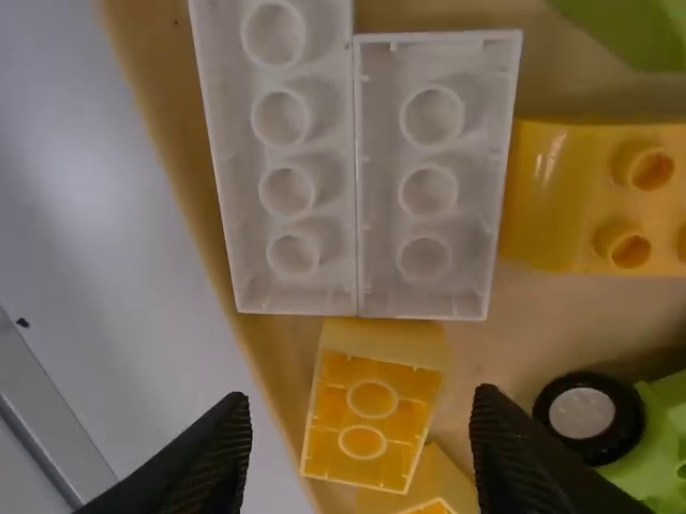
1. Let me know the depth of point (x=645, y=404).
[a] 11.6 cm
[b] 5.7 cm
[a]
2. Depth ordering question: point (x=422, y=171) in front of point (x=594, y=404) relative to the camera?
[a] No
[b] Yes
[b]
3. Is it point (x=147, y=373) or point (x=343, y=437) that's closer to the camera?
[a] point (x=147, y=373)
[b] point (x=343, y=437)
[b]
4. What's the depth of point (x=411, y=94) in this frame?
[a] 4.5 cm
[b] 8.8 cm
[b]
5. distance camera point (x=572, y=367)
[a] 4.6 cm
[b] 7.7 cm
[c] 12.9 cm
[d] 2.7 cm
[c]
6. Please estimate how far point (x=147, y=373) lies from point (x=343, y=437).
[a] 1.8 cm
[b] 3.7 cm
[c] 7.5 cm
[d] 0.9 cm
[c]
